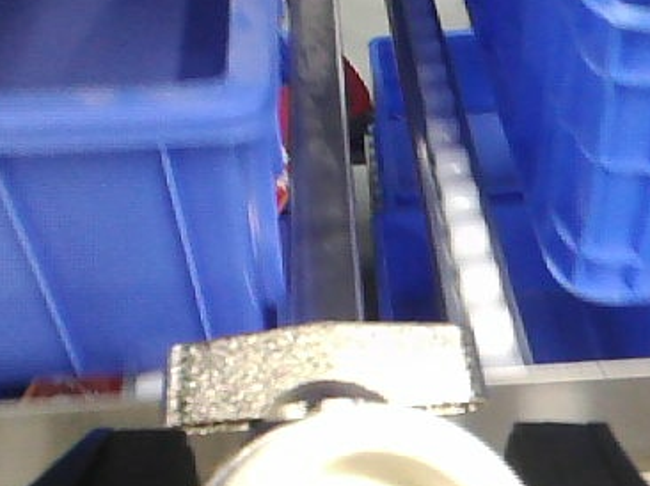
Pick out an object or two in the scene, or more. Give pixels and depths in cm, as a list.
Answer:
- silver handle (322,375): 12.6 cm

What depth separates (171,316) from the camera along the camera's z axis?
41.8 centimetres

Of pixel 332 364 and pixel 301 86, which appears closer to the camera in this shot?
pixel 332 364

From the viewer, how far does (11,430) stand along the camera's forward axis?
43.1 centimetres

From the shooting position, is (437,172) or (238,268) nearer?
(238,268)

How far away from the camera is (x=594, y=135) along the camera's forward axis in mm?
408

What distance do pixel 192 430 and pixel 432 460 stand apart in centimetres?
4.0

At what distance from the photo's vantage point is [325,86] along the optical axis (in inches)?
23.20

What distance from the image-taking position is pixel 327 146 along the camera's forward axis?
54.5 cm

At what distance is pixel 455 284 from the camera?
19.17 inches

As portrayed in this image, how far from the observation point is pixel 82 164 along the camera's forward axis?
346 mm

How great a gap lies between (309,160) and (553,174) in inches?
5.73

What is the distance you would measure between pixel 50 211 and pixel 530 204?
0.294 meters

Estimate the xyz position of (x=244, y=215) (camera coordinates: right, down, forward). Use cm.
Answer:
(-3.4, -1.2, 37.1)

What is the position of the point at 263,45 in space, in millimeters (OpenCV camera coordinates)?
(-24, -79, 348)

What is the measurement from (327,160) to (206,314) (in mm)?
155

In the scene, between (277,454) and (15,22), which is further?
(15,22)

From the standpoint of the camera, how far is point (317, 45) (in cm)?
61.8
